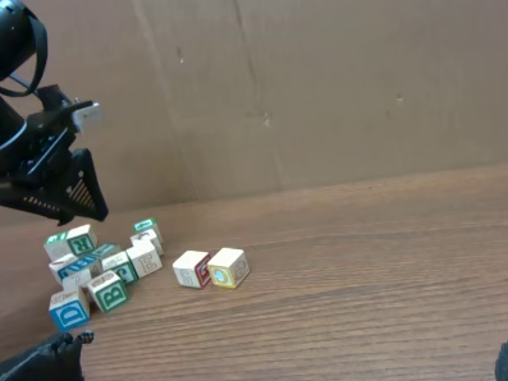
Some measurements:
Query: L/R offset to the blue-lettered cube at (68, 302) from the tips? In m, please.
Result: 0.242 left
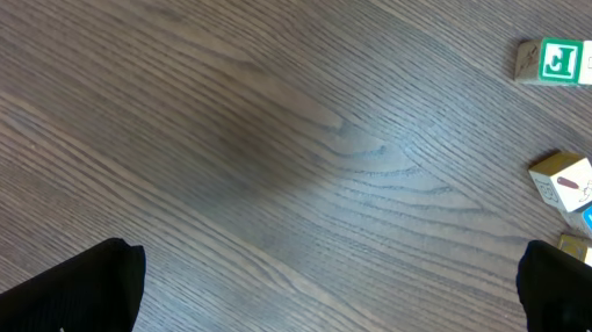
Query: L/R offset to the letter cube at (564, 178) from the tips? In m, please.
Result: 0.179 right
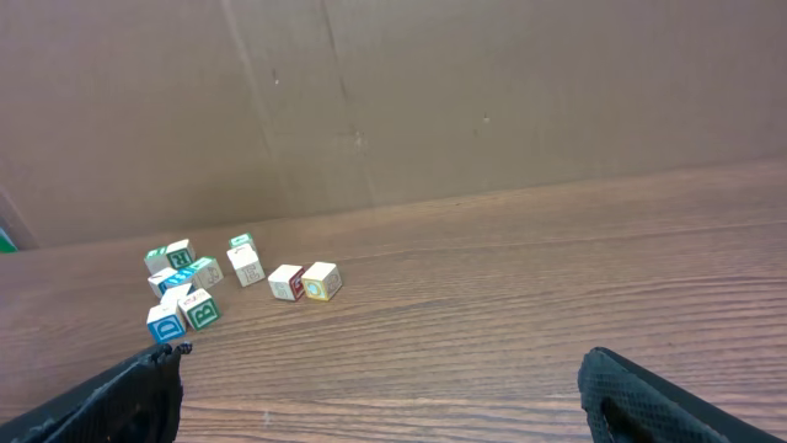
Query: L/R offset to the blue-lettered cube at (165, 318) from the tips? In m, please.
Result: 0.245 left
